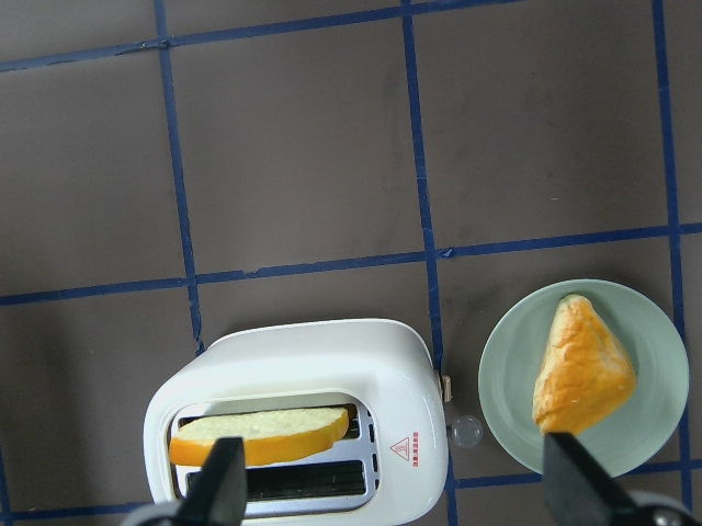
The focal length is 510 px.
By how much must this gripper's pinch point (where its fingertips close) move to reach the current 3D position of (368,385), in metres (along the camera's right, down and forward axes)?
(-0.003, 0.028, 0.196)

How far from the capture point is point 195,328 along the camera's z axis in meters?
0.526

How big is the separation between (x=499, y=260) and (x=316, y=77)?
25.6 centimetres

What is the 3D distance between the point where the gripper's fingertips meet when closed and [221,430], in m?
0.183

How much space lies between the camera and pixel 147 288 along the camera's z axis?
0.526 meters

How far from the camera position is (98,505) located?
1.801ft

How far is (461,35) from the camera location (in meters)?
0.489

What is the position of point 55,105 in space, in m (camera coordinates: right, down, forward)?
(-0.308, -0.157, 0.515)

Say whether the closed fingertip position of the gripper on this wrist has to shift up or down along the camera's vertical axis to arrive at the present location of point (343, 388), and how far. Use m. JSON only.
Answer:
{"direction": "down", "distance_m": 0.030}

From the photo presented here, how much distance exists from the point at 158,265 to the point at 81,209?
0.098 metres

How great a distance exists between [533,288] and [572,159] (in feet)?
0.432

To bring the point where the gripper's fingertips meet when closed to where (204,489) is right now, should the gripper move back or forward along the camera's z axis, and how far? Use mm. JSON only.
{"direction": "back", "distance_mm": 44}

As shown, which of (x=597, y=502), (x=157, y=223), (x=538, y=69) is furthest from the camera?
(x=157, y=223)

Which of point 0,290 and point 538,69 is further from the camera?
point 0,290

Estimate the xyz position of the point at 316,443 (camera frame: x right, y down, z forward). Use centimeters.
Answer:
(-2.4, 10.9, 30.0)

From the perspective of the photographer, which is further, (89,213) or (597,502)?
(89,213)

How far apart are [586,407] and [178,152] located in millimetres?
464

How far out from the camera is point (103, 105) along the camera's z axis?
1.681 feet

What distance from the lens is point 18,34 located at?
1.675 feet

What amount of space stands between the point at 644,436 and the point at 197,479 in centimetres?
50.7

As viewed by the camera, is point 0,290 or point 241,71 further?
point 0,290

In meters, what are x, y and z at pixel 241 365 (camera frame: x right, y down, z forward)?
(-0.086, 0.079, 0.376)

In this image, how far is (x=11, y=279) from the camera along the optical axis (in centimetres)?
53.3

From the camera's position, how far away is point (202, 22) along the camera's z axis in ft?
1.641

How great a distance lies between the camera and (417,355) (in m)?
0.413

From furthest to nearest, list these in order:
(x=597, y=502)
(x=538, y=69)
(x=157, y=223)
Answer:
1. (x=157, y=223)
2. (x=538, y=69)
3. (x=597, y=502)
